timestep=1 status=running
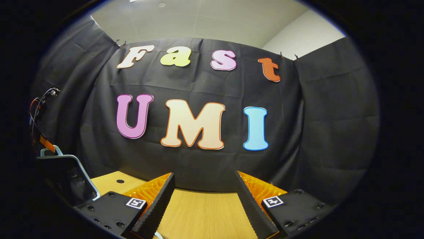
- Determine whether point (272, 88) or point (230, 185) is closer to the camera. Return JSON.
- {"answer": "point (230, 185)"}
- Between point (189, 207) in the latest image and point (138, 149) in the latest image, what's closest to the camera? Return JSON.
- {"answer": "point (189, 207) in the latest image"}
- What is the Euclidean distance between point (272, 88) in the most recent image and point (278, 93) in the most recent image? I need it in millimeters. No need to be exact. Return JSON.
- {"answer_mm": 62}
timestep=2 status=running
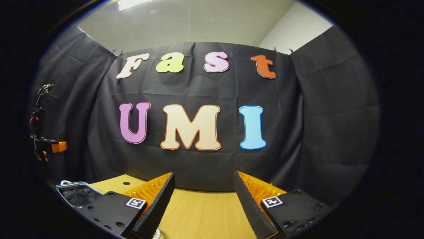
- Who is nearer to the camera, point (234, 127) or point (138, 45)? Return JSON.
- {"answer": "point (234, 127)"}
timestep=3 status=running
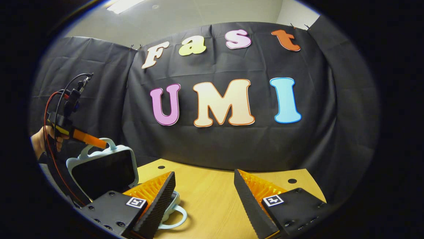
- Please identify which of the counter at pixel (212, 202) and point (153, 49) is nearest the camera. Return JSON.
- {"answer": "counter at pixel (212, 202)"}
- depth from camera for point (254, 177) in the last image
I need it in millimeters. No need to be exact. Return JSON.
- {"answer_mm": 116}
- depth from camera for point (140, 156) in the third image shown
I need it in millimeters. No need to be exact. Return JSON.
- {"answer_mm": 778}
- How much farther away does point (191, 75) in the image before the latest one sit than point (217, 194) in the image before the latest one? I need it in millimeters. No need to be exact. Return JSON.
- {"answer_mm": 167}
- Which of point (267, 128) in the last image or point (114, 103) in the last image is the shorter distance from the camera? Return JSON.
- {"answer": "point (267, 128) in the last image"}
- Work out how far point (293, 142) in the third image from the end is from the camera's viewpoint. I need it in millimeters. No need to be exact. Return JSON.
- {"answer_mm": 725}
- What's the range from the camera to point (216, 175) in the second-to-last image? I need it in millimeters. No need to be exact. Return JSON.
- {"answer_mm": 634}
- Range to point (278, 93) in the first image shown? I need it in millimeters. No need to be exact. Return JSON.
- {"answer_mm": 779}
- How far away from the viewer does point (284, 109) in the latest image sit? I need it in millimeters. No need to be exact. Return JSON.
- {"answer_mm": 587}
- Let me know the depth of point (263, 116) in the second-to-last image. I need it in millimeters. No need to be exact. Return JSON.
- {"answer_mm": 720}
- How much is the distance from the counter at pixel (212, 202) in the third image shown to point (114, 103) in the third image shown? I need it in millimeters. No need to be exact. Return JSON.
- {"answer_mm": 1095}
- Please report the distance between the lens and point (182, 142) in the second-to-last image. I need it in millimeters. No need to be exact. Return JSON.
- {"answer_mm": 659}
